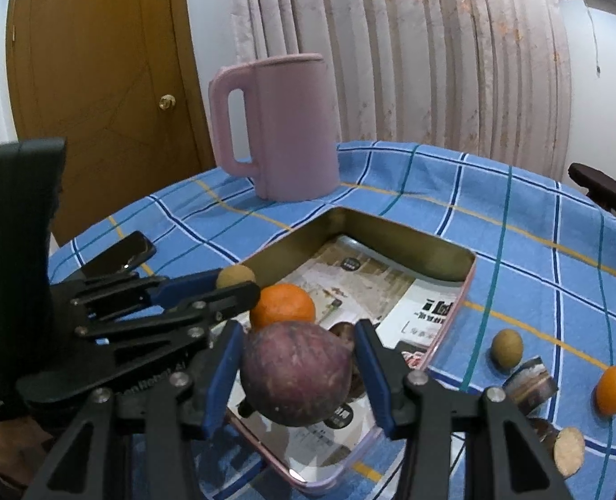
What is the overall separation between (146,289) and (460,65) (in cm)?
145.0

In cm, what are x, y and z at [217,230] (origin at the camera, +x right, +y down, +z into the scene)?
(-11.8, -2.6, 34.8)

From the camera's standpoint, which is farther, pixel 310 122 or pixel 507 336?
pixel 310 122

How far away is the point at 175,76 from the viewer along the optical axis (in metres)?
0.779

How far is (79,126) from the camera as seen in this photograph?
0.621 meters

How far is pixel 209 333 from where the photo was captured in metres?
0.108

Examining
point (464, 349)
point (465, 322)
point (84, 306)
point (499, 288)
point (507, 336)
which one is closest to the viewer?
point (84, 306)

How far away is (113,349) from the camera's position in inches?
3.21

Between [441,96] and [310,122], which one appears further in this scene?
[441,96]

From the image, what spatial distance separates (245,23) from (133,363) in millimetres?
984

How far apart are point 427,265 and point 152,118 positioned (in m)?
1.010

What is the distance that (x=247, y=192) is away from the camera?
1.463ft

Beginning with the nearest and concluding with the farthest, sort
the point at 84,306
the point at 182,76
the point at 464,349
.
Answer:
1. the point at 84,306
2. the point at 464,349
3. the point at 182,76

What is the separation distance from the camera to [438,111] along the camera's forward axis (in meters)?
1.071

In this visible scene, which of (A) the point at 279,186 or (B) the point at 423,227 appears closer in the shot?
(B) the point at 423,227

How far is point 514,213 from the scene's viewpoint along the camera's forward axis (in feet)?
0.925

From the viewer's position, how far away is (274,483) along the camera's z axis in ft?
0.359

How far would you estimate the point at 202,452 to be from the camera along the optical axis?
0.124 m

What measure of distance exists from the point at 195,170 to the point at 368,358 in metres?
1.088

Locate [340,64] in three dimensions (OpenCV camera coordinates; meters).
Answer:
(0.132, -0.703, 0.868)

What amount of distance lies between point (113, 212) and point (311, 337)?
3.452ft

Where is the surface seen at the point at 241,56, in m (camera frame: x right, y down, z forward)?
(-0.206, -0.634, 0.715)

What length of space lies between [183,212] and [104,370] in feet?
1.140
